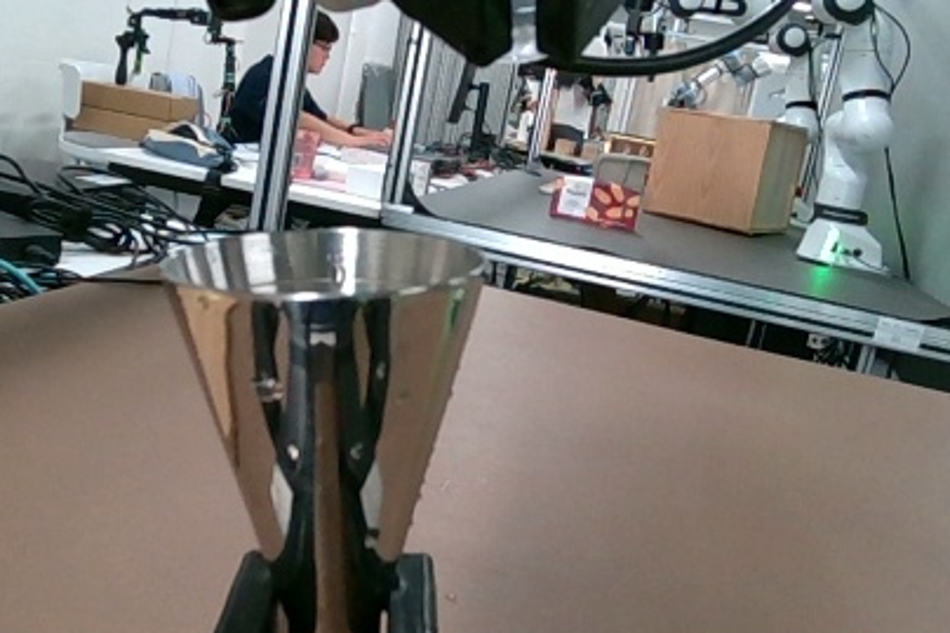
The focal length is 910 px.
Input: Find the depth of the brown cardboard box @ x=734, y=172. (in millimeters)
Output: I'd estimate 2740mm.
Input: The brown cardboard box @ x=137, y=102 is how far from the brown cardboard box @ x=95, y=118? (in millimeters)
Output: It's about 126mm.
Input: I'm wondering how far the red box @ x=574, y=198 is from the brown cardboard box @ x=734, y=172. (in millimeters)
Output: 657mm
